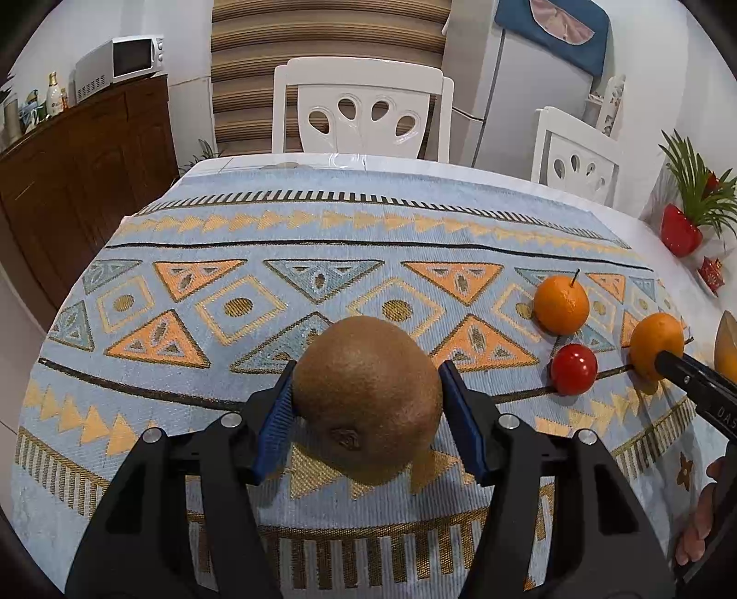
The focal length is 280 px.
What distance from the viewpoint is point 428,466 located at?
0.12m

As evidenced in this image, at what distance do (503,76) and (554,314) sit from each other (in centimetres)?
104.7

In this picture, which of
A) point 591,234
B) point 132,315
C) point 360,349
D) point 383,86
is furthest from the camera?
point 383,86

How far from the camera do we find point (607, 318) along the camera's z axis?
19.6 centimetres

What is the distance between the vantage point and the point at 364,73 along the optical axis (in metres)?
0.43

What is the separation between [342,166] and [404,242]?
8.18 inches

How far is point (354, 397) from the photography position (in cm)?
8.6

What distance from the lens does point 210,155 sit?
140.5cm

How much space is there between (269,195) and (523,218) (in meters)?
0.28

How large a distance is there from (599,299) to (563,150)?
51.1 centimetres

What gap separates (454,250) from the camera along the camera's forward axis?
0.735ft

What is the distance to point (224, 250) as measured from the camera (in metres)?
0.20

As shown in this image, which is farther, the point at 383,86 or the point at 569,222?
the point at 383,86

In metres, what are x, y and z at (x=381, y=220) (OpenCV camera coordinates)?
(0.011, -0.065, 0.242)

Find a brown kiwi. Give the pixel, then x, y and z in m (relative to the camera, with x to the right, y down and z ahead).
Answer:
[367,400], at (0.000, 0.033, 0.086)

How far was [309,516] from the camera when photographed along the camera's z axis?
0.09 meters

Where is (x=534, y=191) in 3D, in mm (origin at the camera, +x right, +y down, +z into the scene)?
(286, -179, 409)

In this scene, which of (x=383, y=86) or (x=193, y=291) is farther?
(x=383, y=86)

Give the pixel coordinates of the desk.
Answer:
[654, 231]

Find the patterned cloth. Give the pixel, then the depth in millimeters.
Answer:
(277, 240), 214 millimeters
